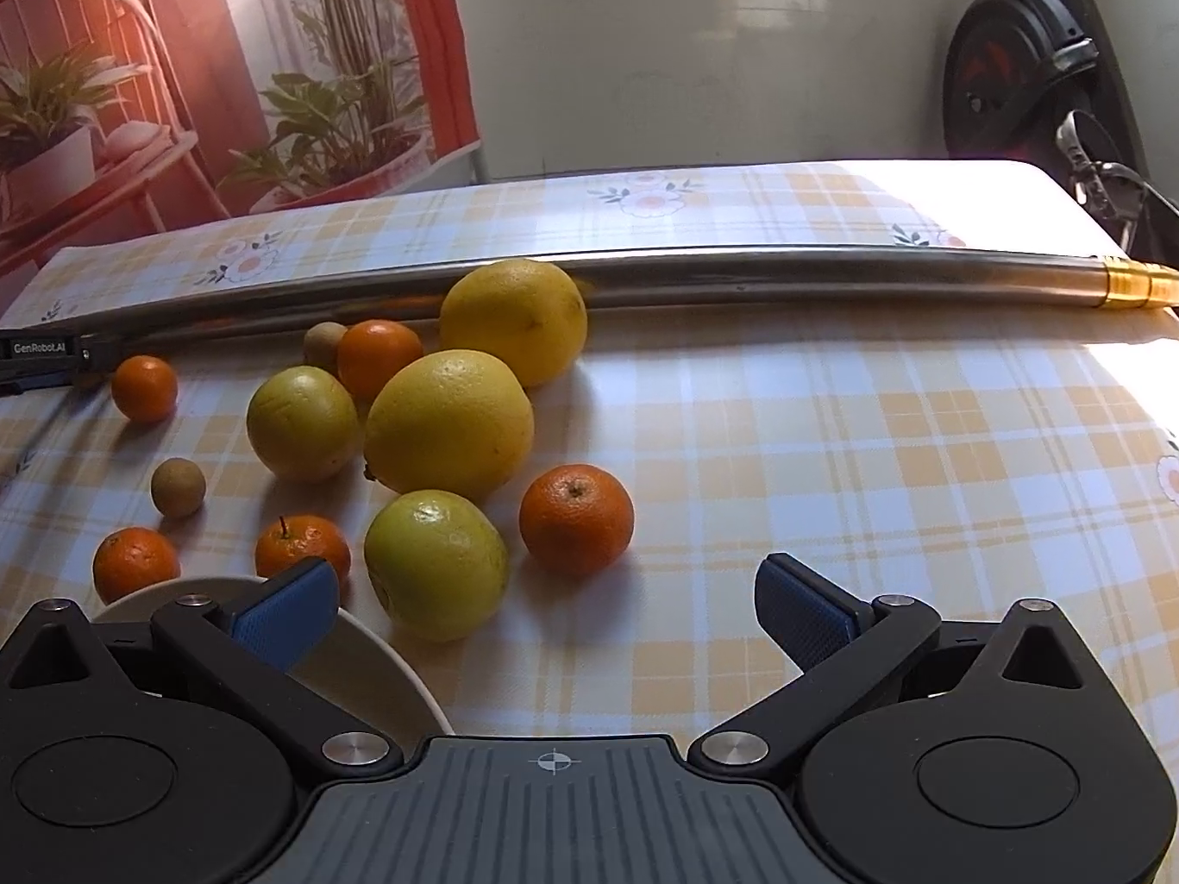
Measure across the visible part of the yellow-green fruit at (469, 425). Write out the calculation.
True span: about 5.9 cm
Edges: (367, 414), (533, 432)
Span in pixels = sqrt((533 - 367)^2 + (432 - 414)^2) = 167 px
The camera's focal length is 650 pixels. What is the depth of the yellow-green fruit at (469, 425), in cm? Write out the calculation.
Distance from the camera = focal length * true span / span in pixels = 650 * 5.9 / 167 = 23.0 cm
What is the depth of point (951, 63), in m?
0.961
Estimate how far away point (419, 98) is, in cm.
101.7
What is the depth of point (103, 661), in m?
0.061
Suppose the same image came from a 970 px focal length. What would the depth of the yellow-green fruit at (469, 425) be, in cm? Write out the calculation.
Distance from the camera = focal length * true span / span in pixels = 970 * 5.9 / 167 = 34.3 cm
